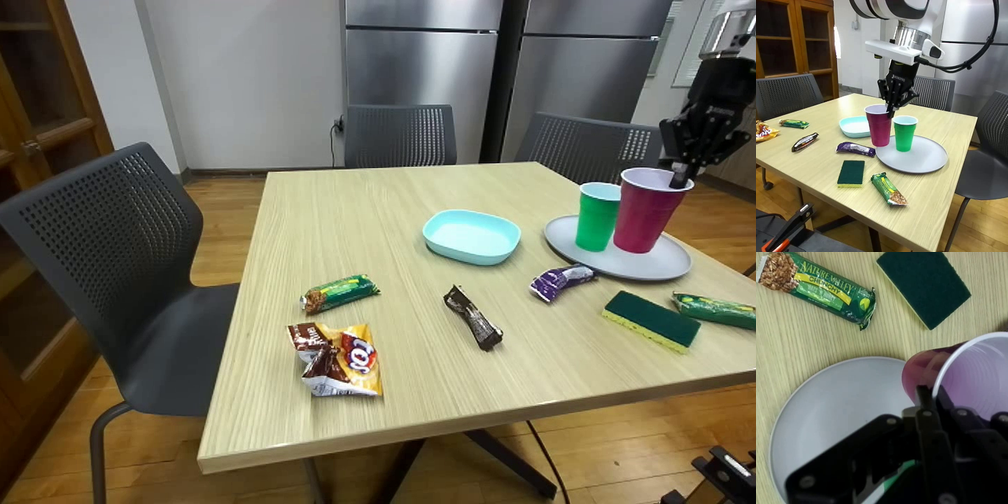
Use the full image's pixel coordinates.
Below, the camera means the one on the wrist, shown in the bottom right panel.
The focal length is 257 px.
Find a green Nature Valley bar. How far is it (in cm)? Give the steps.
Pixel: (818, 287)
Edges: (810, 302), (825, 268)
Span in the image = √((825 − 810)² + (302 − 268)²) = 37 px
Real span ≈ 4.1 cm
Distance = focal length × real span ÷ span in the image = 257 × 4.1 ÷ 37 = 28.5 cm
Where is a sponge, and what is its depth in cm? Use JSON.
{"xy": [925, 288], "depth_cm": 31.6}
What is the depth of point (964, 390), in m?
0.256
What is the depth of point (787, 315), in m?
0.315
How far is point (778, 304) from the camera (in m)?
0.310
